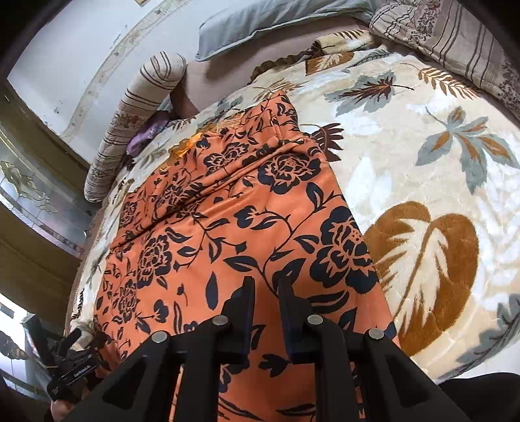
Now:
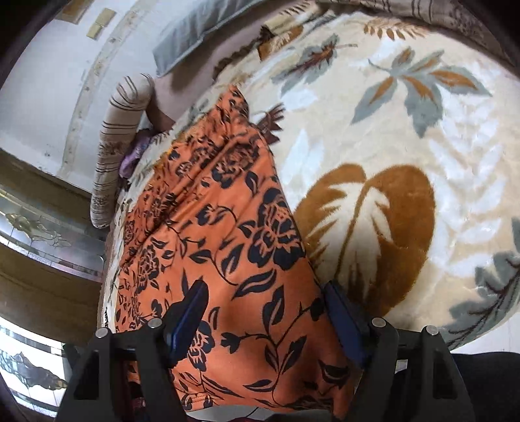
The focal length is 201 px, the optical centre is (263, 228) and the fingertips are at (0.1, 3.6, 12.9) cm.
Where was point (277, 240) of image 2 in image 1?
[352, 262]
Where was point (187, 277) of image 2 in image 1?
[217, 284]
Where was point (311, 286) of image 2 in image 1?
[386, 310]
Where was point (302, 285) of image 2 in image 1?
[379, 309]
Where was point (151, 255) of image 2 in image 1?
[162, 248]
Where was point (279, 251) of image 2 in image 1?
[355, 273]
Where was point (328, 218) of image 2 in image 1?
[398, 249]
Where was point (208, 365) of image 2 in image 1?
[231, 386]
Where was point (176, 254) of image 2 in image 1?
[201, 254]
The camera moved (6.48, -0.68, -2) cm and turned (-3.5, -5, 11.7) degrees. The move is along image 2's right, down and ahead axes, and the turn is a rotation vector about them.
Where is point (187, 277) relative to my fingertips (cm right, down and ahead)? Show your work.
Match in image 1: (217, 284)
Lens distortion: too large to triangulate
Depth ≈ 19.7 cm
Right of the camera ≈ -8.1 cm
Down from the camera ≈ 5.2 cm
Offset = (right, down, depth) − fingertips = (-8.1, 5.2, 19.7) − (0.1, 3.6, 12.9) = (-8.2, 1.6, 6.8) cm
Between the fingers? no
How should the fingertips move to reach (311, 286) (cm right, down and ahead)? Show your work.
Match in image 1: (386, 310)
Lens distortion: too large to triangulate
Depth ≈ 11.5 cm
Right of the camera ≈ 2.9 cm
Down from the camera ≈ 3.5 cm
Offset = (right, down, depth) − fingertips = (2.9, 3.5, 11.5) − (0.1, 3.6, 12.9) = (2.8, -0.1, -1.4) cm
Between the fingers? maybe
